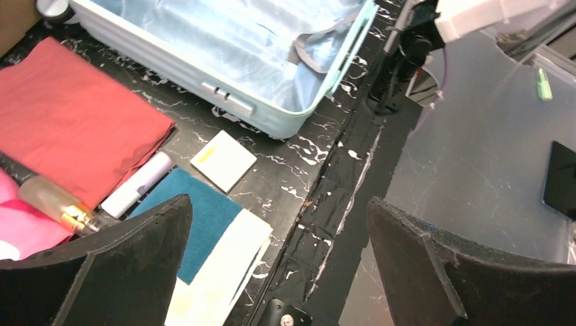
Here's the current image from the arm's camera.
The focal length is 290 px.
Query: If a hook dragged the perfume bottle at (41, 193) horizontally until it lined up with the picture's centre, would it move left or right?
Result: Right.
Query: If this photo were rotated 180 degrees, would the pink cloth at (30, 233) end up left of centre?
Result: No.
